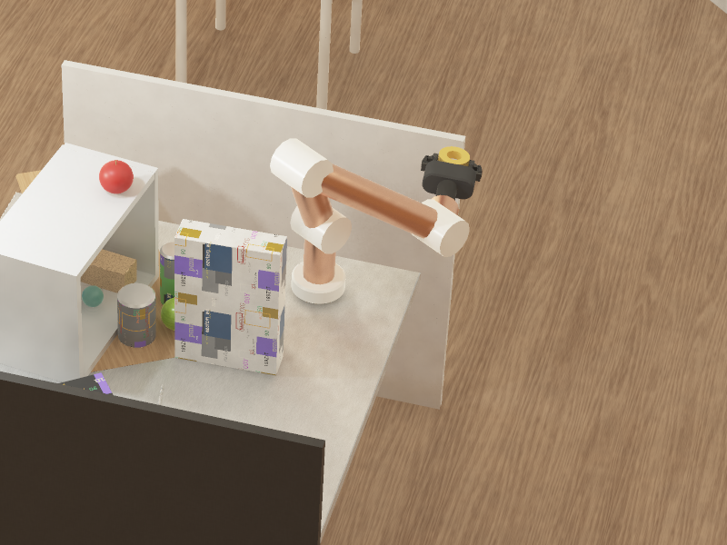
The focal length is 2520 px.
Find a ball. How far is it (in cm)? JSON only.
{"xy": [93, 296], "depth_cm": 493.9}
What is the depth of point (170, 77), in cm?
674.5
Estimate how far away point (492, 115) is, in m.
6.68
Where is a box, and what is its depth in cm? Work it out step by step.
Position in the image: (229, 296)
Edges: (174, 295), (284, 298)
Apparent size = sqrt((284 - 174)^2 + (298 - 295)^2) = 110 px
Actual size ≈ 21.2 cm
Distance = focal length * actual size / apparent size = 2520 * 21.2 / 110 = 485.7 cm
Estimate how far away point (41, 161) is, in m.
6.43
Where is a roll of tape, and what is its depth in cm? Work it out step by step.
Position in the image: (454, 153)
Edges: (439, 152), (469, 158)
Apparent size = sqrt((469 - 439)^2 + (158 - 152)^2) = 31 px
Actual size ≈ 6.4 cm
Distance = focal length * actual size / apparent size = 2520 * 6.4 / 31 = 520.3 cm
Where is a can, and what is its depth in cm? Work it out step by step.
Position in the image: (136, 315)
Edges: (136, 283), (136, 347)
Apparent size = 347 - 283 = 64 px
Actual size ≈ 12.5 cm
Distance = focal length * actual size / apparent size = 2520 * 12.5 / 64 = 492.2 cm
